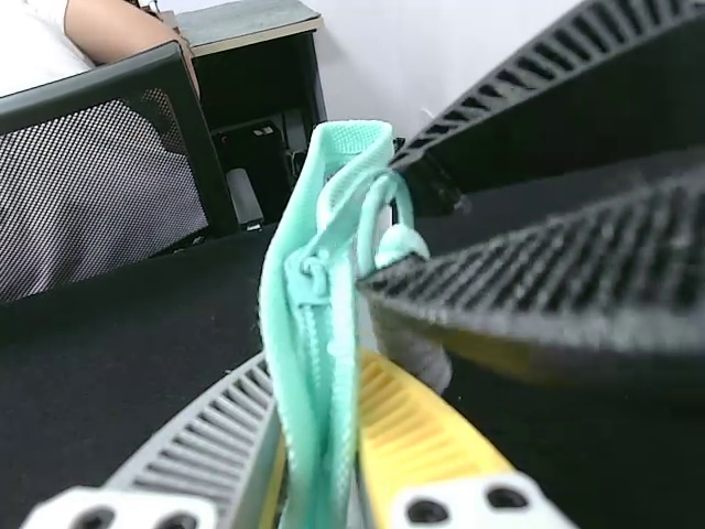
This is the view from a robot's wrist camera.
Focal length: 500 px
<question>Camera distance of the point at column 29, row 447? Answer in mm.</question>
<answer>335 mm</answer>
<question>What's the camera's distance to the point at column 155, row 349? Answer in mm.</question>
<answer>389 mm</answer>
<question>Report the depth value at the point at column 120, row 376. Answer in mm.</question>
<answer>372 mm</answer>
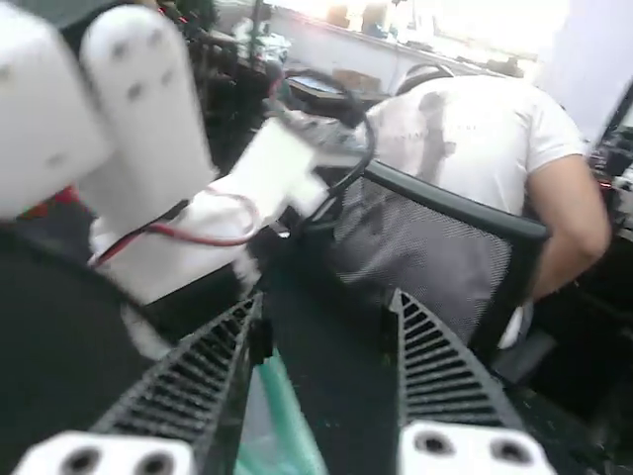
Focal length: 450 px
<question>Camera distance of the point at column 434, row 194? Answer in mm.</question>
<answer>596 mm</answer>
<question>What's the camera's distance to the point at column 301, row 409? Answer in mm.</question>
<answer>406 mm</answer>
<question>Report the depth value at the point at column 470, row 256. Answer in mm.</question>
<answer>608 mm</answer>
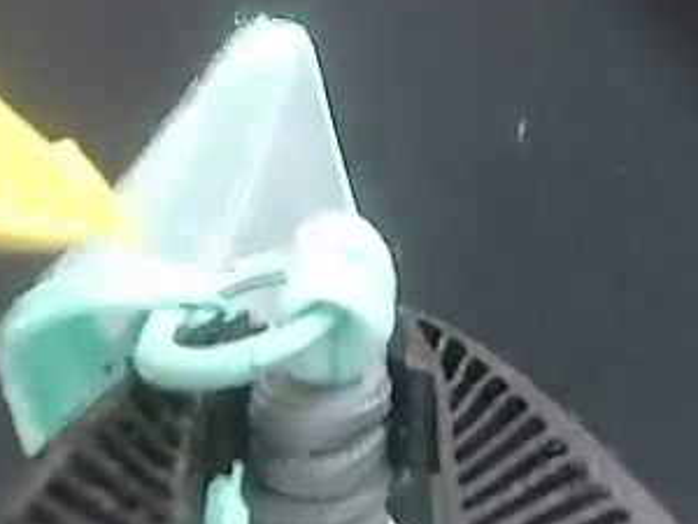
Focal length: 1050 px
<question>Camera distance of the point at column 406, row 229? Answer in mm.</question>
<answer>384 mm</answer>
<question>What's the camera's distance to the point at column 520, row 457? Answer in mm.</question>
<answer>102 mm</answer>
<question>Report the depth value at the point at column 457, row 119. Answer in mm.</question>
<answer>414 mm</answer>
